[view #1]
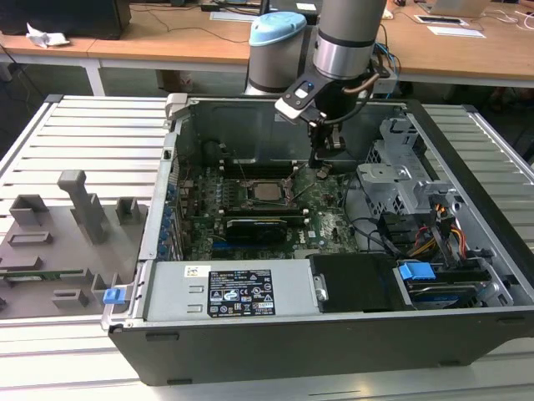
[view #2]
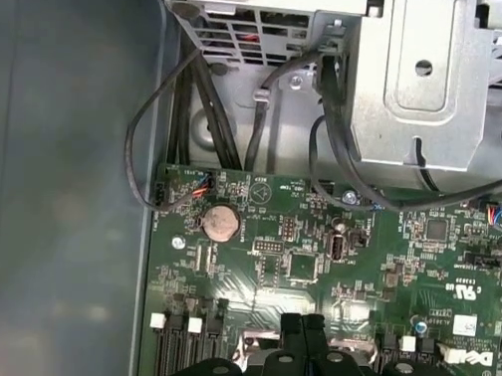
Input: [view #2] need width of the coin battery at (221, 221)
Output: approximately 2.0 centimetres
